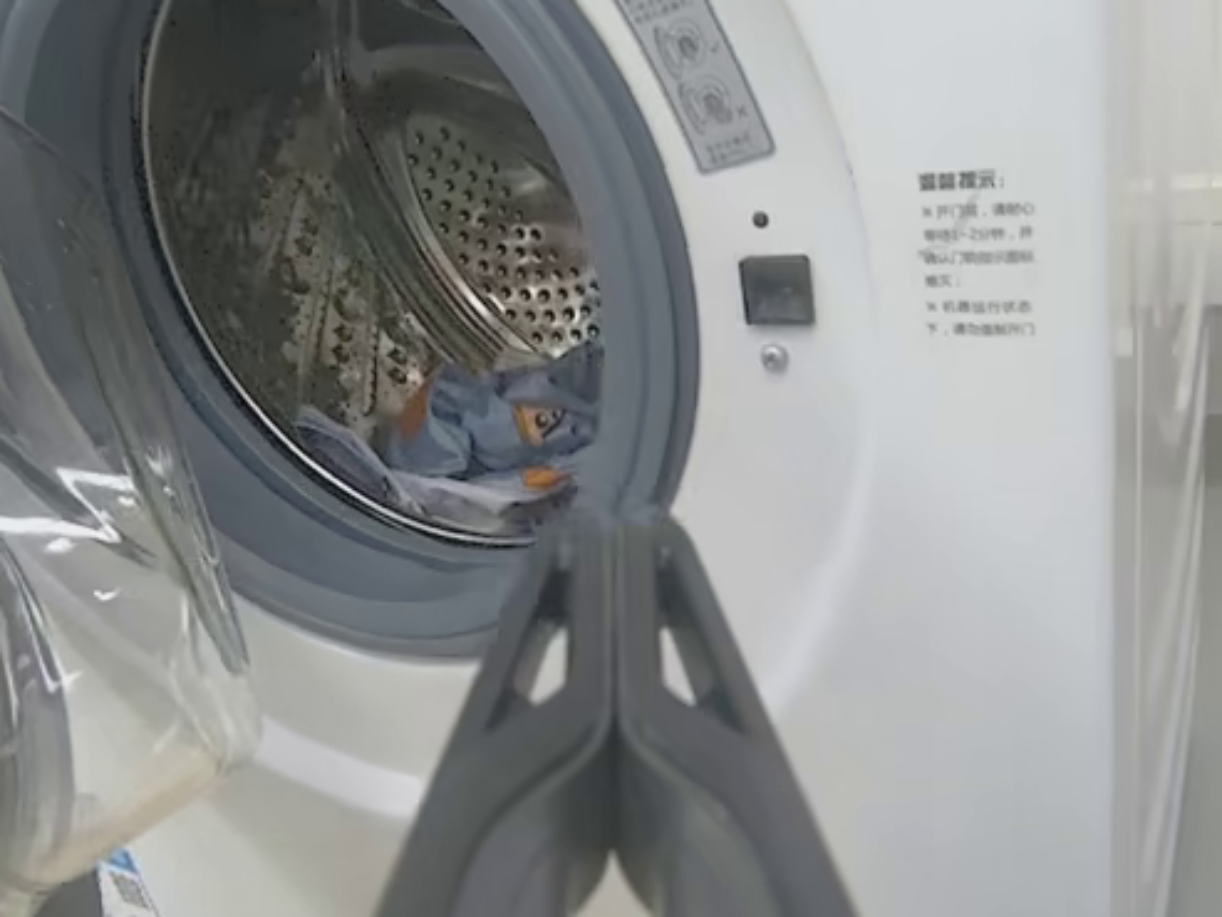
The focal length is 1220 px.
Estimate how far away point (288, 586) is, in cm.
56.4
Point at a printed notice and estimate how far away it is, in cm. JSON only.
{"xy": [980, 219], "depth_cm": 32.5}
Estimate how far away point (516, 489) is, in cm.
64.6
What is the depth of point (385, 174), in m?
0.904
